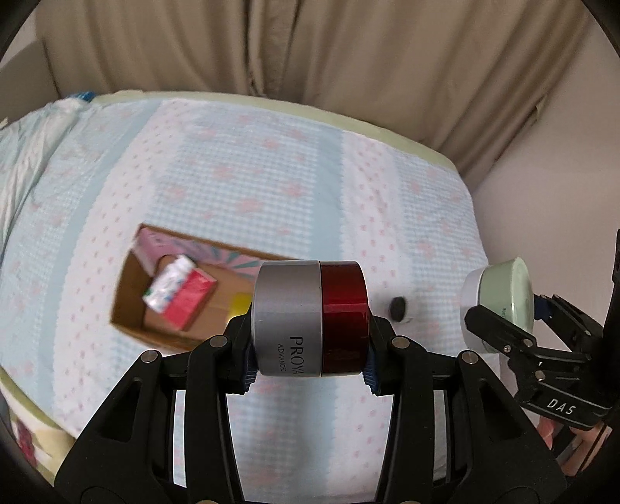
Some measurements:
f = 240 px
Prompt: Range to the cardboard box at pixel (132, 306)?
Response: Seen from the camera, the cardboard box at pixel (132, 306) lies at a depth of 31.6 centimetres.

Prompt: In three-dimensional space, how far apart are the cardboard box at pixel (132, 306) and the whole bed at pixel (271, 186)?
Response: The direct distance between the cardboard box at pixel (132, 306) and the whole bed at pixel (271, 186) works out to 42.5 centimetres.

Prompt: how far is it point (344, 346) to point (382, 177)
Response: Between point (344, 346) and point (382, 177), the distance is 69.3 centimetres.

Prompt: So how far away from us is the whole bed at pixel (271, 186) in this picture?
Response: Along the camera's viewing axis, the whole bed at pixel (271, 186) is 58.8 centimetres out.

